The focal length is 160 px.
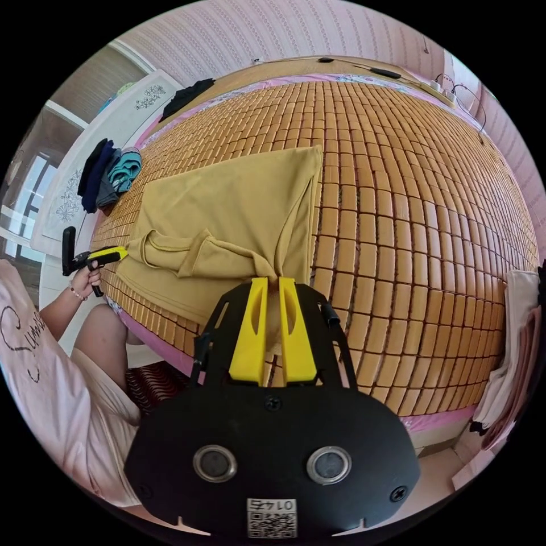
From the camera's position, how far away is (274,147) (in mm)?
269

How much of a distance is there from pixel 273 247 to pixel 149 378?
22.75 inches

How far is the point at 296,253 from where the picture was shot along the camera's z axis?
0.209m

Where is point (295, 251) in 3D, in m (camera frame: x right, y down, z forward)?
(0.029, -0.037, 0.210)

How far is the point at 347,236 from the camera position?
199mm

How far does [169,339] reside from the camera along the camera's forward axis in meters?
0.261

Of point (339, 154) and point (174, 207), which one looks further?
point (174, 207)

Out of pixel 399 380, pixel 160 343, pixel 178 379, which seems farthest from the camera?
pixel 178 379

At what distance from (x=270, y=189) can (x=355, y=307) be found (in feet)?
0.708

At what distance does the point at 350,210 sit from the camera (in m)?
0.203

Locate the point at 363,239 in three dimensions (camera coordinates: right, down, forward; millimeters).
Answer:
(121, -53, 191)

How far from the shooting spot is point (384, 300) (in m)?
0.173

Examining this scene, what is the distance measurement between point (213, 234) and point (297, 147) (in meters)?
0.239

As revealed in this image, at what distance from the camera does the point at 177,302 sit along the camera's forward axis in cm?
26.4

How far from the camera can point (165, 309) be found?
271mm

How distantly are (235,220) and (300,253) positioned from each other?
121 mm

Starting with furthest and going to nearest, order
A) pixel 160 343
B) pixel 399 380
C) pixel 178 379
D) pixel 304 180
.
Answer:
pixel 178 379
pixel 160 343
pixel 304 180
pixel 399 380

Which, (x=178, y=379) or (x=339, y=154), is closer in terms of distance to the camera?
(x=339, y=154)

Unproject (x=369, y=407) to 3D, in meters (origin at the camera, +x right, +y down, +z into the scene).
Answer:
(0.034, 0.046, 0.039)

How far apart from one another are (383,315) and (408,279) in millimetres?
60

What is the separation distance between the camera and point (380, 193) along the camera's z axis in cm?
19.1

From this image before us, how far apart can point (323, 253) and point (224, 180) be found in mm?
230

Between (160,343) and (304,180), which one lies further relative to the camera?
(160,343)
